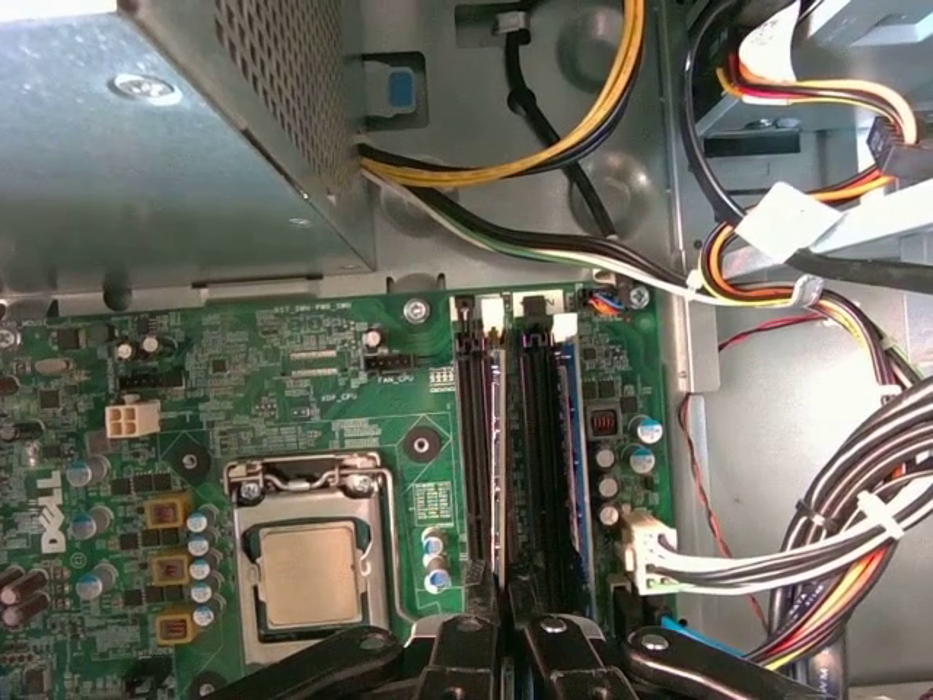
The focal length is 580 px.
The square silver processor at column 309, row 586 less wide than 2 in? yes
